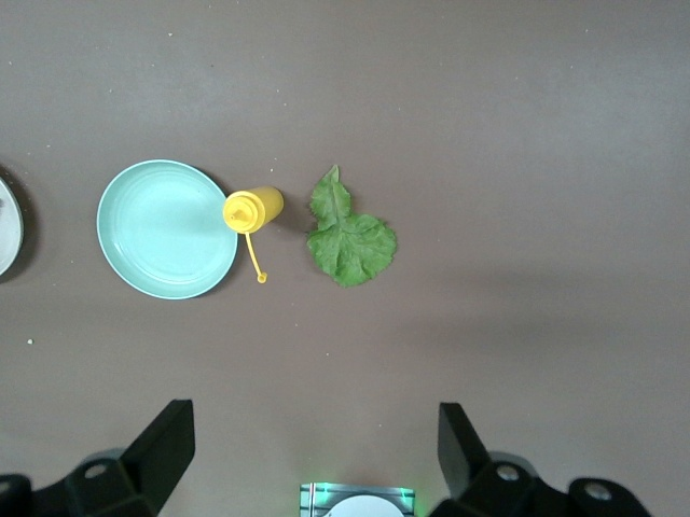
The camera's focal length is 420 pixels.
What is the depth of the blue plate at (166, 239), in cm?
58.7
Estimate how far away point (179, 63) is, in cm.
55.3
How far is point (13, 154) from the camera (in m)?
0.584
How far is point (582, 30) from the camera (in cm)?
53.9
